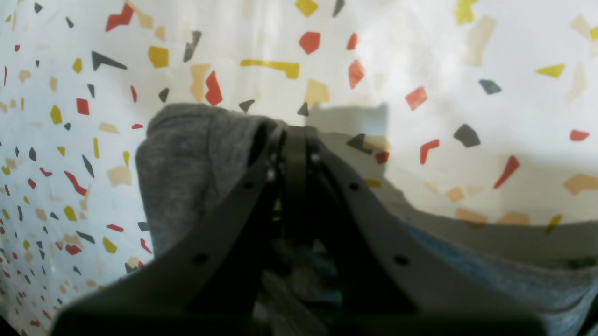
The camera's distance to pixel (395, 70) comes out to 10.4 cm.
Pixel (494, 196) sits 10.8 cm from the camera.
Of pixel (584, 156) and pixel (20, 99), the camera is farther from pixel (20, 99).
